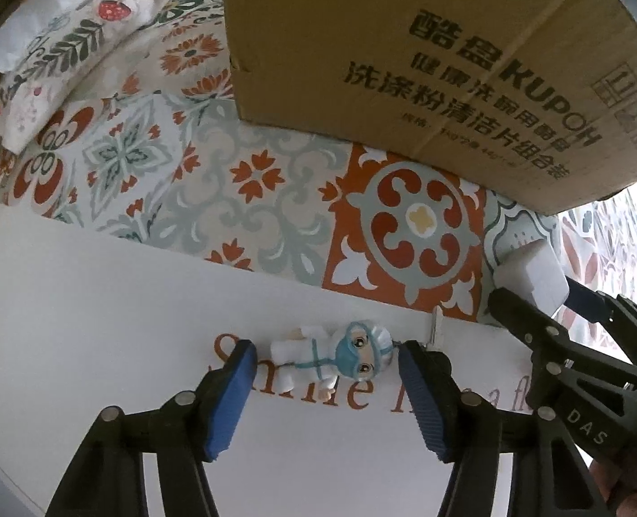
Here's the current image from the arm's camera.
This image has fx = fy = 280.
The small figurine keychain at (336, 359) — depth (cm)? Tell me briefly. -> Maybe 10.5 centimeters.
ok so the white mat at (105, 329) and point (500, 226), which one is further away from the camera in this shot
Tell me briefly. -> Point (500, 226) is more distant.
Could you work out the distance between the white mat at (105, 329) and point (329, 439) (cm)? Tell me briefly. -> ~13.1 centimeters
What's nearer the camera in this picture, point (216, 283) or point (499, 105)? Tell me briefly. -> Point (499, 105) is closer.
